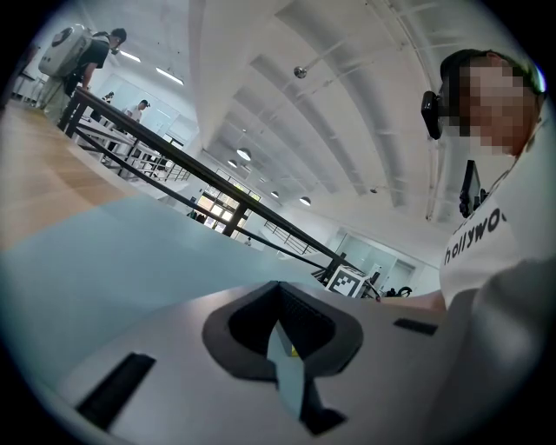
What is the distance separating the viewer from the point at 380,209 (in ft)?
12.586

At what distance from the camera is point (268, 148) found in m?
4.410

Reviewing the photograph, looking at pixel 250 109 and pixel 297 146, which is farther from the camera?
pixel 297 146

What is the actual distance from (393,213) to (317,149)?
3.214m

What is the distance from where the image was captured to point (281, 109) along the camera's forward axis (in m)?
2.801

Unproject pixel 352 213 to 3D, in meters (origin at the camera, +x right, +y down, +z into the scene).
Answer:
(2.800, -0.256, 4.575)

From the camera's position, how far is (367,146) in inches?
98.56

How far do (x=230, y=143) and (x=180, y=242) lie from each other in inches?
228.02

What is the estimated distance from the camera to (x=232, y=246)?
0.616 m

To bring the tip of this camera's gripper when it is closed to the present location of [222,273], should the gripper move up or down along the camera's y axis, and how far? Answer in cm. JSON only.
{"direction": "down", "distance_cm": 10.7}

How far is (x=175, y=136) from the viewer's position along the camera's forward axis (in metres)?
3.197

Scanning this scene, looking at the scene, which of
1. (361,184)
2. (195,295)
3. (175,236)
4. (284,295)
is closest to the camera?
(284,295)

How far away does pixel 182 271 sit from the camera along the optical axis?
0.258 meters

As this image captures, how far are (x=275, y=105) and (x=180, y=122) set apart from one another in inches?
120.31

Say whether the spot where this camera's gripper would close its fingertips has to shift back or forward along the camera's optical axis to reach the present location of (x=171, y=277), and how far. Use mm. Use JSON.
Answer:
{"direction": "forward", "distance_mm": 108}

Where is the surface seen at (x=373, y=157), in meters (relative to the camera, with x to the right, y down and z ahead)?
(2.351, -1.550, 2.655)

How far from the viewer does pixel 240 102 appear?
2878mm

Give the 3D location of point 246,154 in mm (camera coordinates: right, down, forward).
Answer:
(-932, -1924, 3532)

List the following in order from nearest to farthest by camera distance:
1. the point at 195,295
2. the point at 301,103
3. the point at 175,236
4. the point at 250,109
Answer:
the point at 195,295 < the point at 175,236 < the point at 301,103 < the point at 250,109

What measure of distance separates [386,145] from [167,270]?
3.655m

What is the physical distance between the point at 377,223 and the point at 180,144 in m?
7.110

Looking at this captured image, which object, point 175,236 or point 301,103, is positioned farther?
point 301,103

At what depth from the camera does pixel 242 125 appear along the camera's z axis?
3.735 m

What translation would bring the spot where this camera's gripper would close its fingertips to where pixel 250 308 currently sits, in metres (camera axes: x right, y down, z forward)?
(-0.025, 0.001, -0.039)

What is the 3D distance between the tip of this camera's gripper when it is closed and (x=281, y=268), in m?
0.664

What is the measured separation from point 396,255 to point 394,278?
725mm

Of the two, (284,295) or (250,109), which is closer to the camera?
(284,295)
